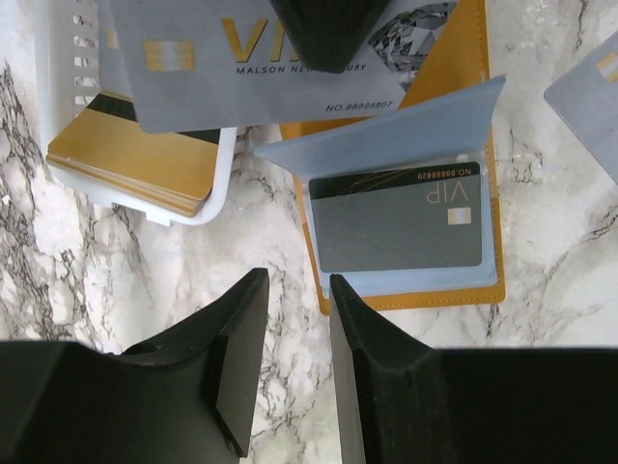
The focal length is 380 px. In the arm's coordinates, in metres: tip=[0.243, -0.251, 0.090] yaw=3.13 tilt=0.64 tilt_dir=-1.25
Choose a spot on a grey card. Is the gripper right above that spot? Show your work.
Grey card: pixel (584, 96)
Spot straight below the gripper: (328, 240)
Offset right in the picture ≈ 0.118 m
Offset up in the picture ≈ 0.072 m
Picture right, in the arm's axes = (cos(yaw), sin(yaw)) = (cos(3.13), sin(3.13)) = (-1.000, 0.012)
Picture up, in the arm's axes = (-sin(yaw), cos(yaw)) = (-0.012, -1.000)
Move = offset right * picture right + offset up * picture up = 0.118 * (-1.000, 0.012) + 0.072 * (-0.012, -1.000) = (-0.119, -0.071) m
Goal = tip + move = (0.243, -0.251) + (-0.119, -0.071) = (0.124, -0.322) m
Length of the move = sqrt((-0.119)^2 + (-0.071)^2) = 0.139 m
Lined up (within 0.02 m)? 0.139 >= 0.02, so no
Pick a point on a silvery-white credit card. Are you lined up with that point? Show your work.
Silvery-white credit card: pixel (412, 217)
Spot straight below the gripper: (328, 240)
Offset right in the picture ≈ 0.045 m
Offset up in the picture ≈ 0.015 m
Picture right, in the arm's axes = (cos(yaw), sin(yaw)) = (cos(3.13), sin(3.13)) = (-1.000, 0.012)
Picture up, in the arm's axes = (-sin(yaw), cos(yaw)) = (-0.012, -1.000)
Move = offset right * picture right + offset up * picture up = 0.045 * (-1.000, 0.012) + 0.015 * (-0.012, -1.000) = (-0.045, -0.014) m
Goal = tip + move = (0.243, -0.251) + (-0.045, -0.014) = (0.198, -0.265) m
Length of the move = sqrt((-0.045)^2 + (-0.014)^2) = 0.047 m
Lined up (within 0.02 m)? 0.047 >= 0.02, so no
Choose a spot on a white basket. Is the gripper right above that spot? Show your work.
White basket: pixel (65, 23)
Spot straight below the gripper: (328, 240)
Offset right in the picture ≈ -0.126 m
Offset up in the picture ≈ 0.111 m
Picture right, in the arm's axes = (cos(yaw), sin(yaw)) = (cos(3.13), sin(3.13)) = (-1.000, 0.012)
Picture up, in the arm's axes = (-sin(yaw), cos(yaw)) = (-0.012, -1.000)
Move = offset right * picture right + offset up * picture up = -0.126 * (-1.000, 0.012) + 0.111 * (-0.012, -1.000) = (0.125, -0.113) m
Goal = tip + move = (0.243, -0.251) + (0.125, -0.113) = (0.368, -0.364) m
Length of the move = sqrt(0.125^2 + (-0.113)^2) = 0.169 m
Lined up (within 0.02 m)? 0.169 >= 0.02, so no
